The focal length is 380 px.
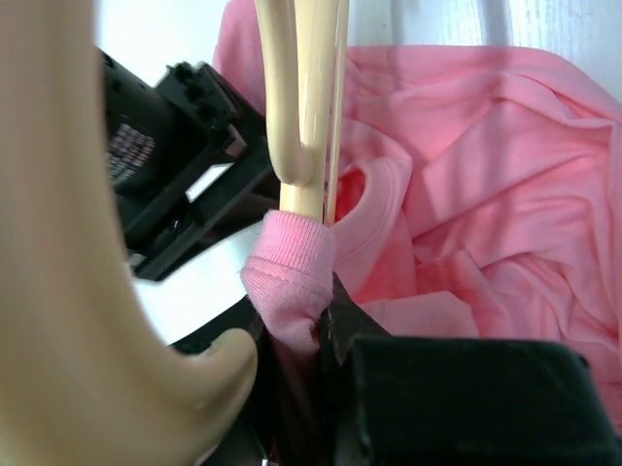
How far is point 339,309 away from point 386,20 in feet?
0.645

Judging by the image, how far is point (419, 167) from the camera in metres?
0.239

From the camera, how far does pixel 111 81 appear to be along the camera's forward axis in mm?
152

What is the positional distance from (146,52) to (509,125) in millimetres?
326

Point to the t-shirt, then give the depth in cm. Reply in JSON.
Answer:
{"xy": [505, 175], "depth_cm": 21.5}

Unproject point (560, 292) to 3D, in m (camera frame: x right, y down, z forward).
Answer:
(0.144, 0.032, 0.219)

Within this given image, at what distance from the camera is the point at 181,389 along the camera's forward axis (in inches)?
1.81

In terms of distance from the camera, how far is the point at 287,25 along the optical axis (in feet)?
0.273

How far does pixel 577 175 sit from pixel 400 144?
3.86 inches

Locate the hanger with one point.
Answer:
(296, 116)

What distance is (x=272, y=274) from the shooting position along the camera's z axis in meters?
0.094

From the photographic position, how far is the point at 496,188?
0.219 metres

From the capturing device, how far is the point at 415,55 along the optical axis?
0.221 meters

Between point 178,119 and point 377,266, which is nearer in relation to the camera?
point 178,119

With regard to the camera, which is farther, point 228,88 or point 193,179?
point 228,88

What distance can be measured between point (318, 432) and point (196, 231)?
12.7 centimetres

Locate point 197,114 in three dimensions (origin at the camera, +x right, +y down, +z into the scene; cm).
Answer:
(-5.6, -6.1, 18.4)

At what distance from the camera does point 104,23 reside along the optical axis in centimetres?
37.8

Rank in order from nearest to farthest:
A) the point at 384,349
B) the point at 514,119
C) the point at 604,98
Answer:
1. the point at 384,349
2. the point at 604,98
3. the point at 514,119
